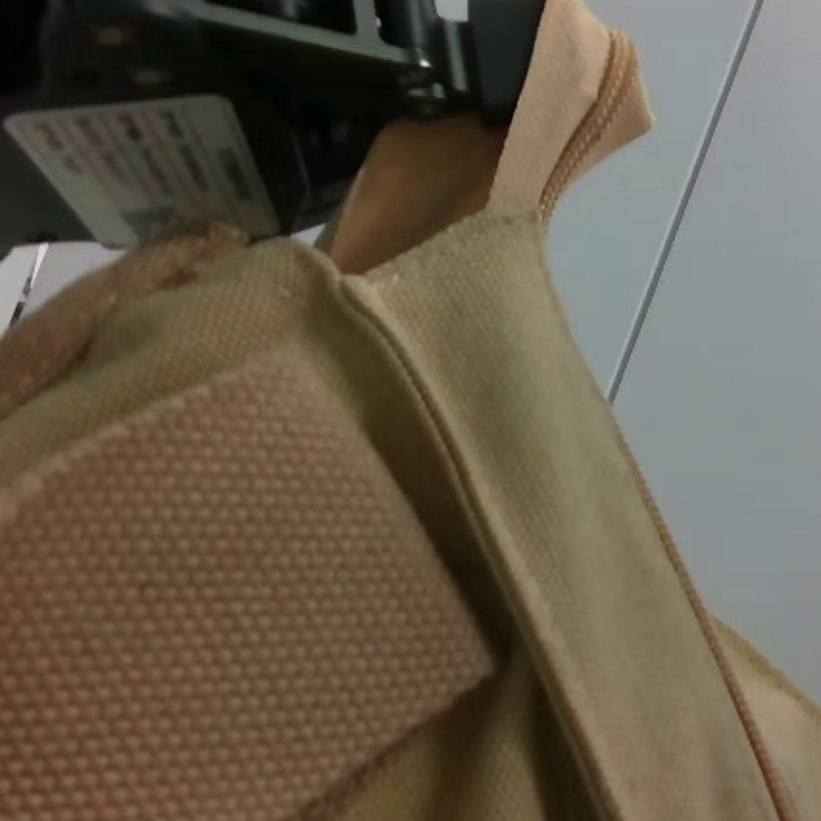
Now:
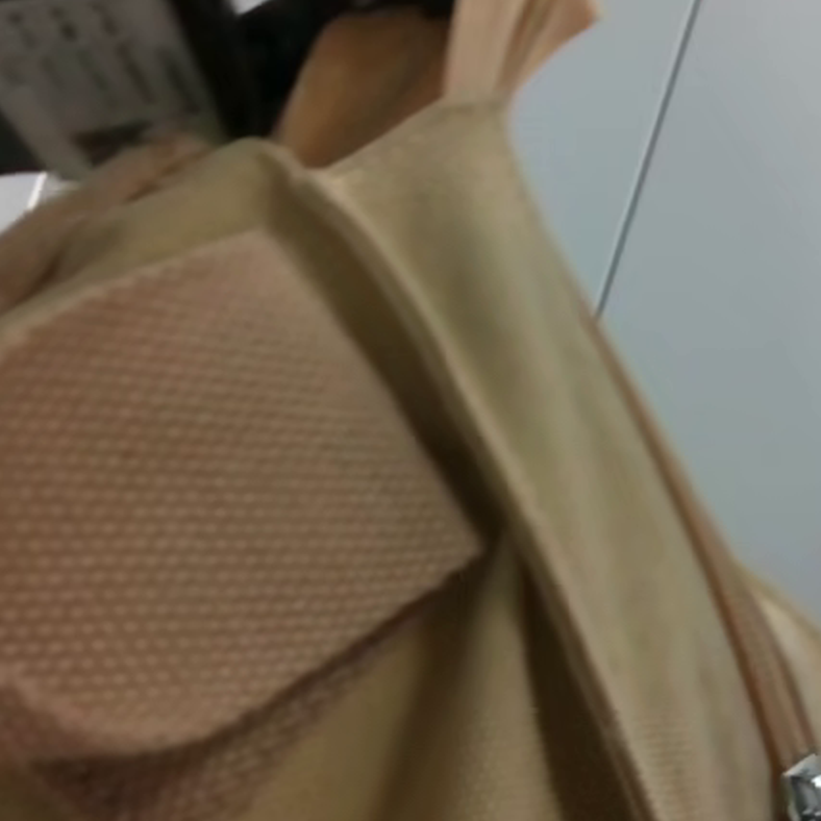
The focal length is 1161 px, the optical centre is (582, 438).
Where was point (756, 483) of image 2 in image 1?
[784, 518]
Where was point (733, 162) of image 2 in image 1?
[776, 186]
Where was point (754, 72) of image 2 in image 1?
[802, 94]
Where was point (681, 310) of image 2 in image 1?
[715, 336]
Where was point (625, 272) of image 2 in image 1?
[660, 293]
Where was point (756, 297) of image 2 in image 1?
[793, 326]
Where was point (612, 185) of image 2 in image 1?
[651, 204]
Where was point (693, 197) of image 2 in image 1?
[733, 220]
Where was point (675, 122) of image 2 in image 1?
[718, 142]
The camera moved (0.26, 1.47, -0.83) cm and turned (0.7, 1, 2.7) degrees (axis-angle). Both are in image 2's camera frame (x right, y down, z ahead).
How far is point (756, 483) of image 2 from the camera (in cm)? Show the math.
Match in image 1: (784, 518)
Lens distortion: small
With the camera's turn undone = (784, 518) rotated by (-0.7, -1, -2.7) degrees = (767, 523)
Parallax in y = 523 - 483 = 40 px
Pixels from centre = 523 - 438 = 85 px
Depth = (focal length · move down - pixels from centre · move ahead) / parallax = (1161 · 1.47 - 85 · (-0.83)) / 40 = (1706.67 - (-70.55)) / 40 = 1777.22 / 40 = 44.4 cm
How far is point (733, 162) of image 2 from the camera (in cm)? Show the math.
Match in image 1: (776, 186)
Lens distortion: small
With the camera's turn undone = (776, 186) rotated by (-0.7, -1, -2.7) degrees = (743, 193)
Parallax in y = 193 - 162 = 31 px
Pixels from centre = 193 - 438 = -245 px
Depth = (focal length · move down - pixels from centre · move ahead) / parallax = (1161 · 1.47 - (-245) · (-0.83)) / 31 = (1706.67 - 203.35) / 31 = 1503.32 / 31 = 48.5 cm
